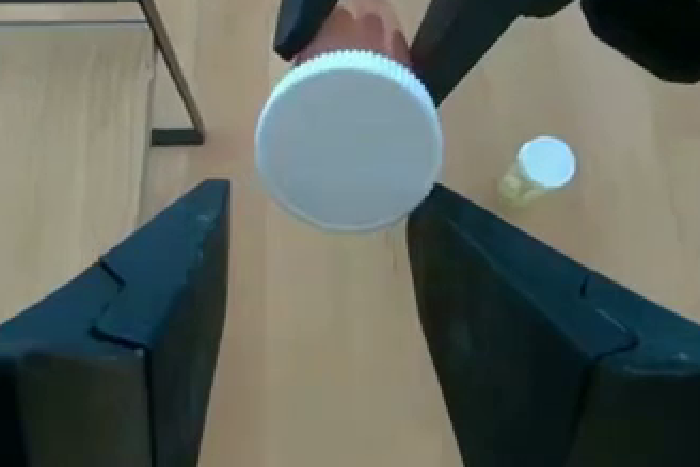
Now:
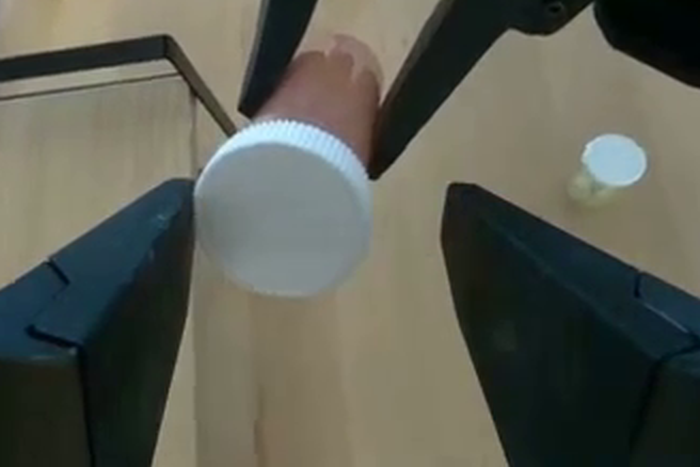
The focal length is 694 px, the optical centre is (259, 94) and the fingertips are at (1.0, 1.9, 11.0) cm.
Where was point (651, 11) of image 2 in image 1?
[636, 5]
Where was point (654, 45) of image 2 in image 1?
[633, 37]
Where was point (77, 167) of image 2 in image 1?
[28, 106]
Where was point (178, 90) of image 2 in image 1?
[142, 39]
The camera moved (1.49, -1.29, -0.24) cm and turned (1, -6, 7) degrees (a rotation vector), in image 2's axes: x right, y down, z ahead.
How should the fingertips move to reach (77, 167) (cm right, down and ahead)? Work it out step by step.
In image 1: (28, 106)
Lens distortion: small
Without the rotation = (28, 106) rotated by (-1, 6, -7) degrees = (110, 141)
Parallax in x = 110 - 77 = 33 px
Pixels from centre = 110 - 259 = -149 px
Depth = (focal length · move right - pixels from centre · move ahead) / parallax = (694 · 1.49 - (-149) · (-0.24)) / 33 = (1034.06 - 35.76) / 33 = 998.3 / 33 = 30.3 cm
Right of the camera = (x - centre x) · depth / focal length = (77 - 259) · 30.3 / 694 = -7.9 cm
Down from the camera = (y - centre y) · depth / focal length = (167 - 94) · 30.3 / 694 = 3.2 cm
Offset = (right, down, depth) - fingertips = (-7.9, 3.2, 30.3) - (1.0, 1.9, 11.0) = (-8.9, 1.3, 19.3) cm
Would closing now pinch that exact spot? no
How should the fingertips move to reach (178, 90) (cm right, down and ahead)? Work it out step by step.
In image 1: (142, 39)
Lens distortion: small
Without the rotation = (142, 39) rotated by (-1, 6, -7) degrees = (211, 62)
Parallax in x = 211 - 178 = 33 px
Pixels from centre = 211 - 259 = -48 px
Depth = (focal length · move right - pixels from centre · move ahead) / parallax = (694 · 1.49 - (-48) · (-0.24)) / 33 = (1034.06 - 11.52) / 33 = 1022.54 / 33 = 31.0 cm
Right of the camera = (x - centre x) · depth / focal length = (178 - 259) · 31.0 / 694 = -3.6 cm
Down from the camera = (y - centre y) · depth / focal length = (90 - 94) · 31.0 / 694 = -0.2 cm
Offset = (right, down, depth) - fingertips = (-3.6, -0.2, 31.0) - (1.0, 1.9, 11.0) = (-4.6, -2.1, 20.0) cm
Would closing now pinch that exact spot? no
